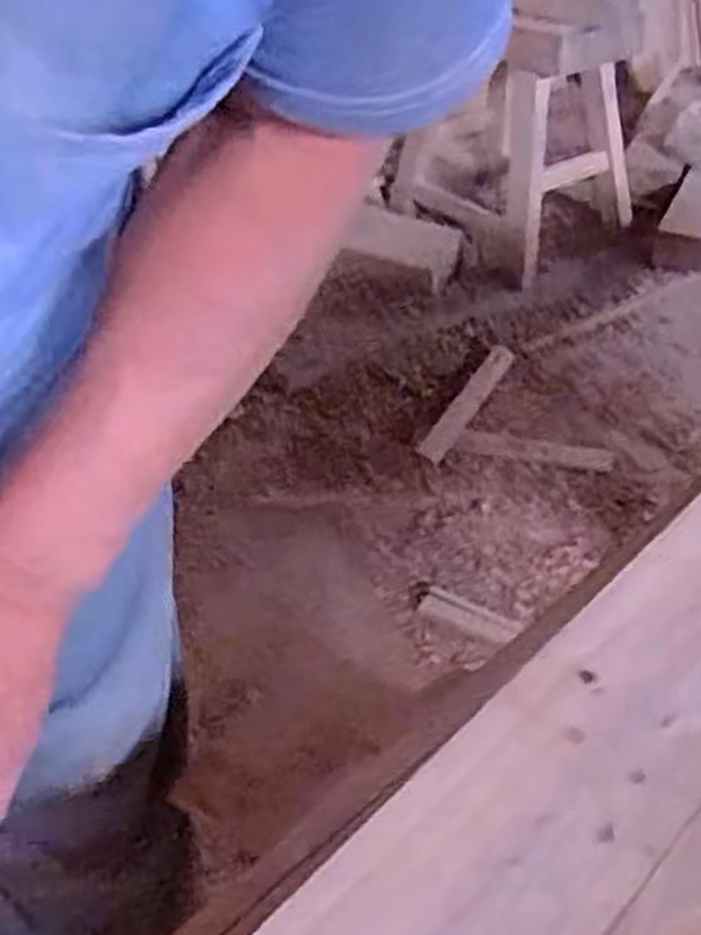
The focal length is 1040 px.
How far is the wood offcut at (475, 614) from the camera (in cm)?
146.7
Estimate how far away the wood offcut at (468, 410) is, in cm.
189.7
